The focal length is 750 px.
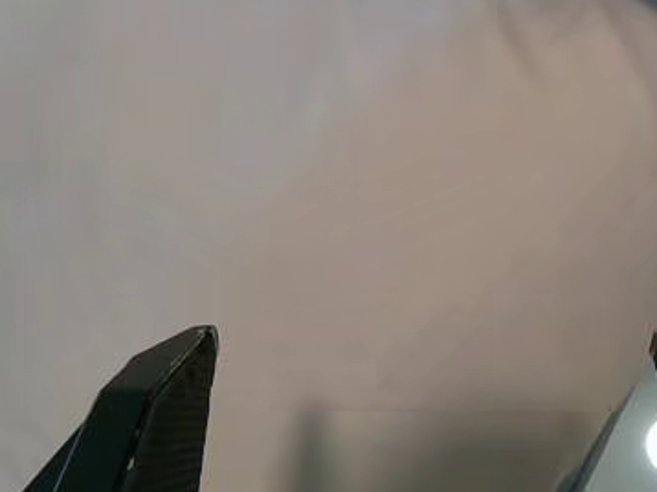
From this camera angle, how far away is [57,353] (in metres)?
0.234

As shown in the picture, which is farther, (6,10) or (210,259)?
(6,10)

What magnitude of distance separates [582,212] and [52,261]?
0.553 ft

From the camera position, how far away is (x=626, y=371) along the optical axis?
226 millimetres

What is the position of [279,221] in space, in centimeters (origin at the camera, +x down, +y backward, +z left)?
(-0.8, -22.5, 1.4)

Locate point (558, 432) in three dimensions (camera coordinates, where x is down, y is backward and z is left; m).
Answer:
(0.057, -0.220, -0.071)

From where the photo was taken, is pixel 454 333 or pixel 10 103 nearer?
pixel 454 333

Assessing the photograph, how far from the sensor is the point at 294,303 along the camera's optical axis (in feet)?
0.716

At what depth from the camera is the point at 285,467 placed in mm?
211

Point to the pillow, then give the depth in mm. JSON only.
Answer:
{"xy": [338, 193], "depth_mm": 223}

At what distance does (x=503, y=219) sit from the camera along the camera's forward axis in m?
0.214

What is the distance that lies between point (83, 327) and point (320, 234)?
8.0 centimetres

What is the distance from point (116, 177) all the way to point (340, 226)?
0.080 meters

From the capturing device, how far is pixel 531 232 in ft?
0.700

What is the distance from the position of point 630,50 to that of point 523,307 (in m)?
0.089

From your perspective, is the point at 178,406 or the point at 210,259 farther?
the point at 210,259

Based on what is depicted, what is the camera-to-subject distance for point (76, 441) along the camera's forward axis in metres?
0.081

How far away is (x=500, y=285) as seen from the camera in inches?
8.36
